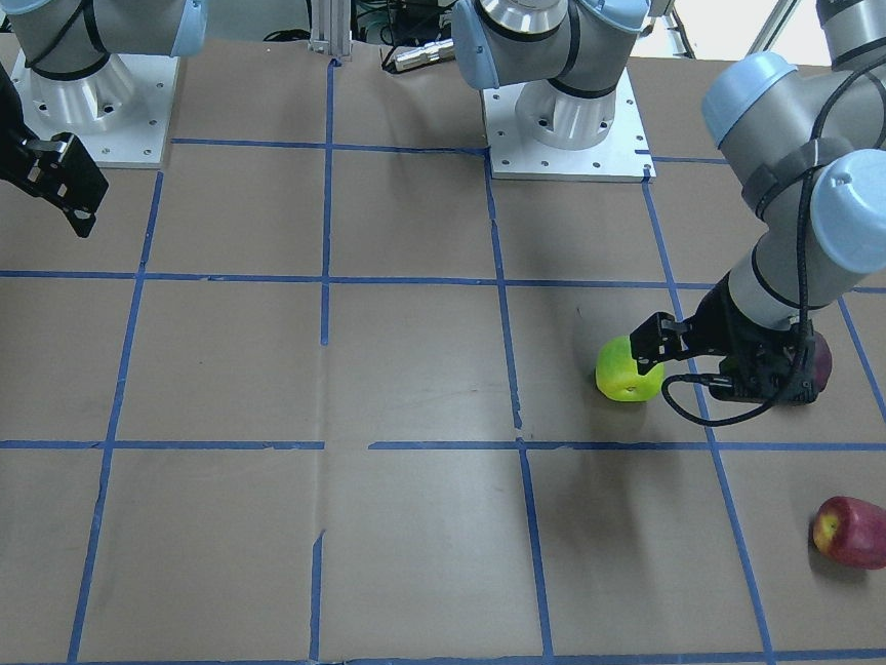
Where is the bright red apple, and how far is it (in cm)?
(855, 532), 76.2 cm
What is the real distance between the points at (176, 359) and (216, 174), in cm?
30.7
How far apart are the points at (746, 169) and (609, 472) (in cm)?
41.3
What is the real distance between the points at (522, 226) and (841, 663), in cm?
64.5
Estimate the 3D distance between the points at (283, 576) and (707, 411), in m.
0.556
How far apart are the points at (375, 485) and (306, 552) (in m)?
0.108
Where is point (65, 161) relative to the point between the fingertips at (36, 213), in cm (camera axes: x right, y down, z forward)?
6.6, -2.0, -9.6
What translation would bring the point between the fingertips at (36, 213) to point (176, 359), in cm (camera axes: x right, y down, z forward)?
3.0, 13.0, 30.6
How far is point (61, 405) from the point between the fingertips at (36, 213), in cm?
33.8
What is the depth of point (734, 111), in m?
0.564
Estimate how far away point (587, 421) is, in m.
0.886
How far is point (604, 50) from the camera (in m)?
0.960
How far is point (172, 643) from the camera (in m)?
0.736
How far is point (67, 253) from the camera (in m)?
0.971
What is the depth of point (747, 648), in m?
0.761
